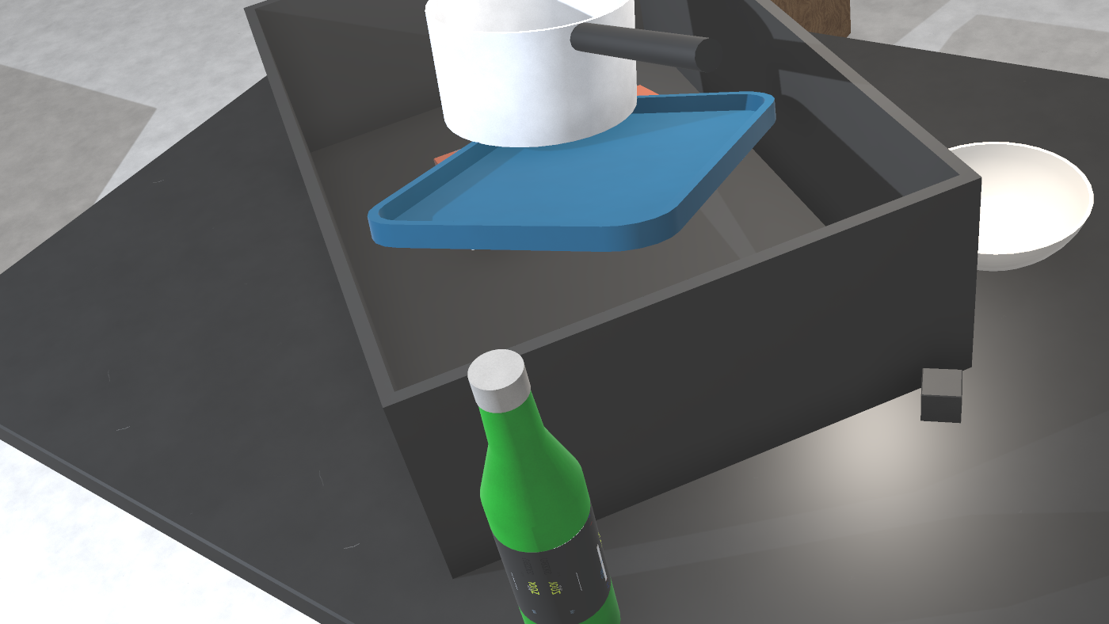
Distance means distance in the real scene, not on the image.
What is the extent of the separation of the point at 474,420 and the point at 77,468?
41.3 cm

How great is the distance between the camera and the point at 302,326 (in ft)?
3.455

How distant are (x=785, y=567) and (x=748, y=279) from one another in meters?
0.189

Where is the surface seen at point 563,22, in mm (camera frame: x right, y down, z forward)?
(8, -256, 1070)

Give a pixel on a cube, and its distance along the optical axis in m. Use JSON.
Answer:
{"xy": [941, 395], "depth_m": 0.824}

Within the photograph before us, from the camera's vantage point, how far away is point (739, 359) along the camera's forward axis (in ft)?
2.581

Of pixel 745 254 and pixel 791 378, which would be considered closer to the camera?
pixel 791 378

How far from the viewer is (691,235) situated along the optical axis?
1040 mm

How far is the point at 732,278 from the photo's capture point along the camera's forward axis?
74.2 cm

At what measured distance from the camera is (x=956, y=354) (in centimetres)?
85.9

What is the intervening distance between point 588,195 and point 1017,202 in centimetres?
37.6

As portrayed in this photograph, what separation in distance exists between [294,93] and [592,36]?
43.8cm

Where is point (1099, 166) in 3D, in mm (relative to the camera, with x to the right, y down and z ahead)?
(456, -122, 1011)

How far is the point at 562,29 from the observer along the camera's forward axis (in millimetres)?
912

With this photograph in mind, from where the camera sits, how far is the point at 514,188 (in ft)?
2.932

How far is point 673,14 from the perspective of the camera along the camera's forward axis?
119.4cm

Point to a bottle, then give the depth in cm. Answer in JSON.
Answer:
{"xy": [538, 504], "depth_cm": 65.9}
